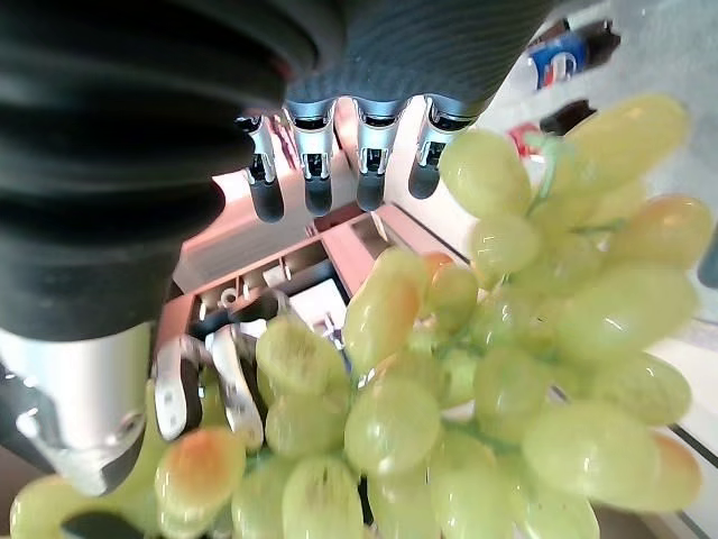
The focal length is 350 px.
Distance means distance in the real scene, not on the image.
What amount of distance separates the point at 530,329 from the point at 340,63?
3.12 inches

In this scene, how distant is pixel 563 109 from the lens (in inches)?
23.15

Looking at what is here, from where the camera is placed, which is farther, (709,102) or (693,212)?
(709,102)

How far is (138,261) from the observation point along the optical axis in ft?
0.18

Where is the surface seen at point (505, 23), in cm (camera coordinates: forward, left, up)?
(7.2, -3.3, 5.5)

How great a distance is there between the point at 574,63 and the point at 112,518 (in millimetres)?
681

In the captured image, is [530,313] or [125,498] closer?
[530,313]

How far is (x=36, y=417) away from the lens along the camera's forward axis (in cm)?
6.2

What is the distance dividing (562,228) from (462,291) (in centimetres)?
3.0

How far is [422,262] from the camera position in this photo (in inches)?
4.10

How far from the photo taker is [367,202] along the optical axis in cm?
19.9

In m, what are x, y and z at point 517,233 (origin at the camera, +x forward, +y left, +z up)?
(0.091, -0.045, 0.014)

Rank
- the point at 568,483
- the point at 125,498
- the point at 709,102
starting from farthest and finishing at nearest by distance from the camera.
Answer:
1. the point at 709,102
2. the point at 125,498
3. the point at 568,483

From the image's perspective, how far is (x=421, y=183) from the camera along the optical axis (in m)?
0.17

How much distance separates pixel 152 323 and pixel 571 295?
9.9cm

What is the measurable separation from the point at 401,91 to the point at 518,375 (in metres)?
0.08

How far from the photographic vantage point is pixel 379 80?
8.6cm

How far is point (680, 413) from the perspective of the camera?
0.09 meters

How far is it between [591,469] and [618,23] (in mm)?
645

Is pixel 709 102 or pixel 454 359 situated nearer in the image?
pixel 454 359

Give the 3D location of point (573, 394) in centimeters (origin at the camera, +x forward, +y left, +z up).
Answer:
(9.0, -5.8, -2.7)

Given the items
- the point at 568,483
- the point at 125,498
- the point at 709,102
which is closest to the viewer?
the point at 568,483

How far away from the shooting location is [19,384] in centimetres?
6.3
